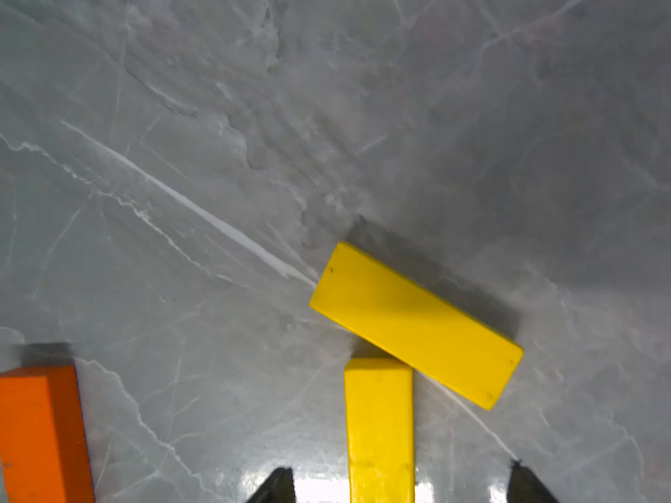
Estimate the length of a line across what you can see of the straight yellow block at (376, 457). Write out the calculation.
Actual span ≈ 3.0 cm
Endpoints: (348, 458), (414, 457)
Apparent span = sqrt((414 - 348)^2 + (458 - 457)^2) = 66 px
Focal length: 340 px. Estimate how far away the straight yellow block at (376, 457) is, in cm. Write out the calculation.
Depth = focal length * actual span / apparent span = 340 * 3.0 / 66 = 15.5 cm
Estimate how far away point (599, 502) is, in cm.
16.5
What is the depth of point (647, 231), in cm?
15.3
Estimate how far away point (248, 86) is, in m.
0.15
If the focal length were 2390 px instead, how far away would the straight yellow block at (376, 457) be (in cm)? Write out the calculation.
Depth = focal length * actual span / apparent span = 2390 * 3.0 / 66 = 108.6 cm
